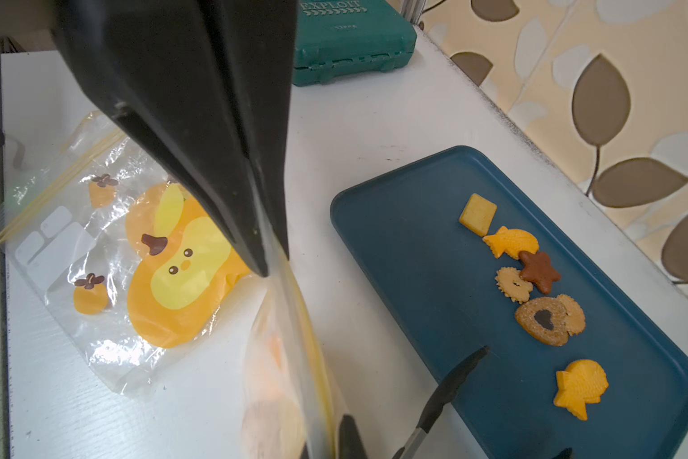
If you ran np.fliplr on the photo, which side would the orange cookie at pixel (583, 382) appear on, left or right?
Left.
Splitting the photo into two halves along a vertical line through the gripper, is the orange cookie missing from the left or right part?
Left.
